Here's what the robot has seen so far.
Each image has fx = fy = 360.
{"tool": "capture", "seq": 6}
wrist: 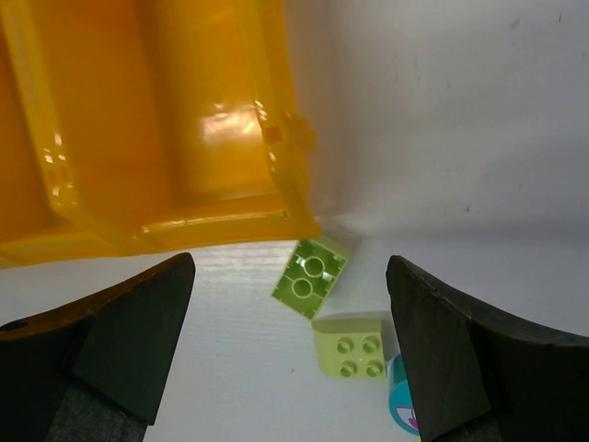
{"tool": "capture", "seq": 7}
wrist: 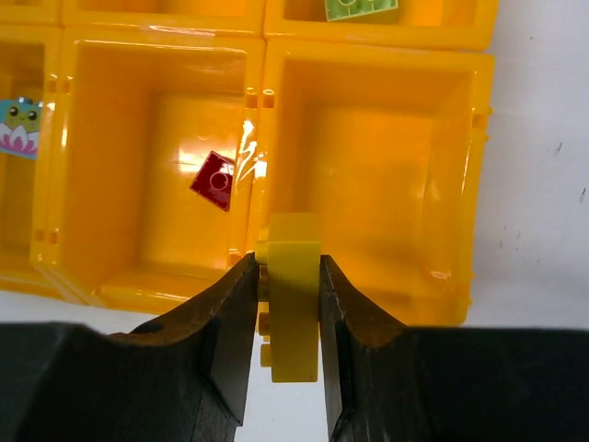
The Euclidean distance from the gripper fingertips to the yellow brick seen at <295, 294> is 19mm.
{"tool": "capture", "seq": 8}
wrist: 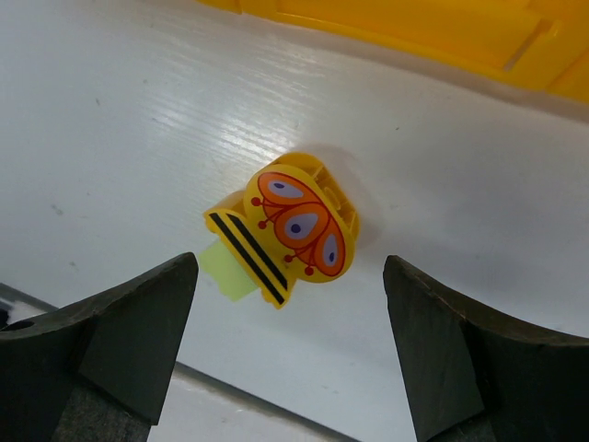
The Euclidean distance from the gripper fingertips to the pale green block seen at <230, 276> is 53mm.
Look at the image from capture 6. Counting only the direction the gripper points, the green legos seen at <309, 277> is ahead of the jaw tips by 35mm.
